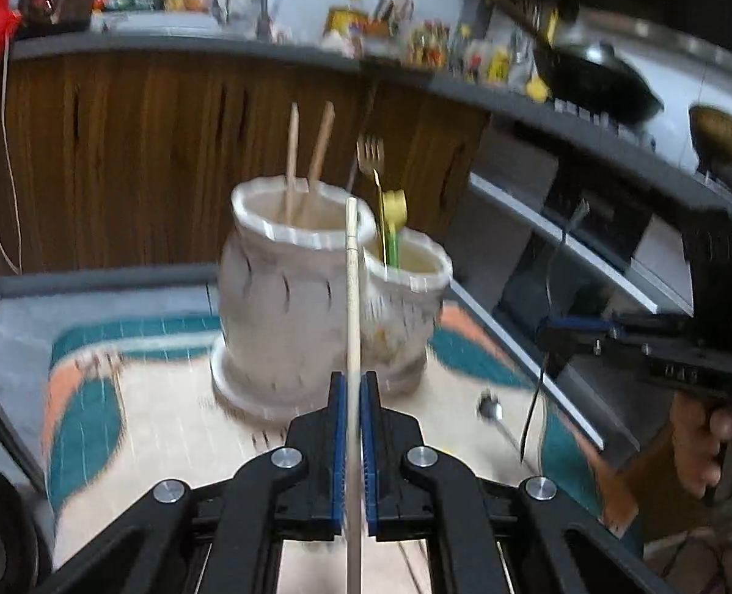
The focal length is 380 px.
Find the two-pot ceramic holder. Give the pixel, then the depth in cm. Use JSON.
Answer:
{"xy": [294, 285], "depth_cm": 19.8}

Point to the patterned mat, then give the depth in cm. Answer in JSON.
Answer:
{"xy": [160, 401], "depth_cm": 24.1}

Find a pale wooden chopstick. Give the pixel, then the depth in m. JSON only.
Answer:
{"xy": [352, 285], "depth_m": 0.152}

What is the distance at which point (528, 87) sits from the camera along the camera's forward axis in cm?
108.3

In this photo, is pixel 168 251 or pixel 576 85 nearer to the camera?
pixel 576 85

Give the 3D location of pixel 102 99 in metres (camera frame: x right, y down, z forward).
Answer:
(-0.660, -0.501, 0.679)

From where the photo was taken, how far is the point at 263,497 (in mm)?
67

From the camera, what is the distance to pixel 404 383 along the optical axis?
308 millimetres

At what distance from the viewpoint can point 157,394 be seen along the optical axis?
0.802 ft

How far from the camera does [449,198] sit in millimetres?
796

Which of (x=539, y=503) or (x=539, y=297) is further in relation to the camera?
(x=539, y=297)

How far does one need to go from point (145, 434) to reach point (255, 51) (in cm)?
92.9

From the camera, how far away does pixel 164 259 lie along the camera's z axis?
104.2 cm

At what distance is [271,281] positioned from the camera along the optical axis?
7.74 inches

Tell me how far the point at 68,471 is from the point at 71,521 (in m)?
0.038

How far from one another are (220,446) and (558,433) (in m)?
0.306

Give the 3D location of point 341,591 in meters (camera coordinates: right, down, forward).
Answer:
(-0.012, 0.171, 0.169)

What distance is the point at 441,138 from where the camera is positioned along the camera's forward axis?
795 mm

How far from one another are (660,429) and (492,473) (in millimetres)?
394

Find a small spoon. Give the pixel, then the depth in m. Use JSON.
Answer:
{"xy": [496, 413], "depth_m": 0.327}

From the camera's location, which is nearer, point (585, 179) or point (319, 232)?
point (319, 232)
